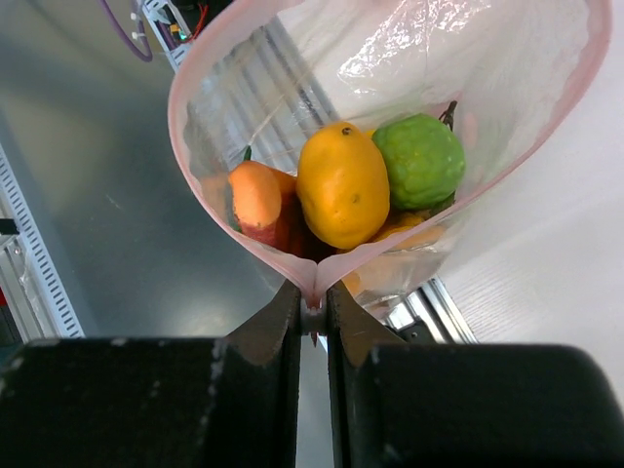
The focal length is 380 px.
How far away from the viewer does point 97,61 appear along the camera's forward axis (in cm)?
55.5

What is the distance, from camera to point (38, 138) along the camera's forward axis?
597mm

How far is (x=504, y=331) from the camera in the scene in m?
0.401

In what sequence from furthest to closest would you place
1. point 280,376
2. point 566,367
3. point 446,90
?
1. point 446,90
2. point 280,376
3. point 566,367

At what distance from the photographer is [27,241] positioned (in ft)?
1.985

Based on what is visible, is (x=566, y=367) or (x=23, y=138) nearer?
(x=566, y=367)

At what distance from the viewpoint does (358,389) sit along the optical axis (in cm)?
5.1

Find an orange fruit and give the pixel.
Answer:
(255, 195)

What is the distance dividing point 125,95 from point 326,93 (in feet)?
1.043

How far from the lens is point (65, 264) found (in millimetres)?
592

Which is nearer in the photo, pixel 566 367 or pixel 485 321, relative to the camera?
pixel 566 367

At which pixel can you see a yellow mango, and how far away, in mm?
[341, 183], 244 mm

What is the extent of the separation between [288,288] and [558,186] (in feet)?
1.189

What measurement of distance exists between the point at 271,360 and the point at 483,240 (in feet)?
1.261

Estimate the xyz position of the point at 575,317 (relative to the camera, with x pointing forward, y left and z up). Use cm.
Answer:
(37.9, -26.0, -8.1)

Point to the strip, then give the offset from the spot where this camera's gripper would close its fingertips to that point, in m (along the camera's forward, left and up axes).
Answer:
[56,276], offset (0.445, 0.409, -0.045)

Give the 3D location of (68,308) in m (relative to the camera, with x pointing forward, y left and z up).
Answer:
(0.589, 0.387, -0.112)

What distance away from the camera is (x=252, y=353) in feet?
0.245

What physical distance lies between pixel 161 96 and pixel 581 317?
57.2 centimetres

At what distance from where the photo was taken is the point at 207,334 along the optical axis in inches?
20.33
